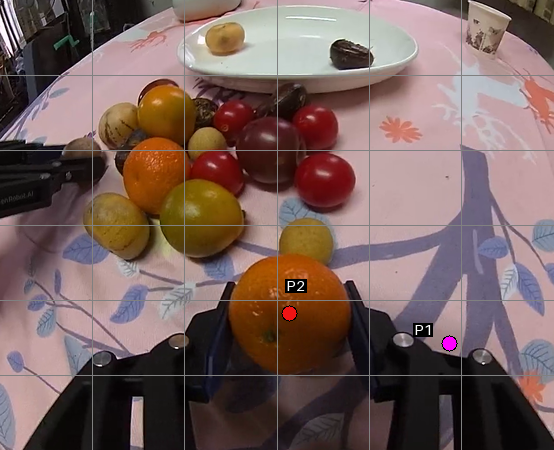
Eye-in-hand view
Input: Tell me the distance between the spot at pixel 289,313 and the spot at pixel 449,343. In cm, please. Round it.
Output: 9
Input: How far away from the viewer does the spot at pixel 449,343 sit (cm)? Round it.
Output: 11
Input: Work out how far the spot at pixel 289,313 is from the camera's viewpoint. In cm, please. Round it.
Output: 9
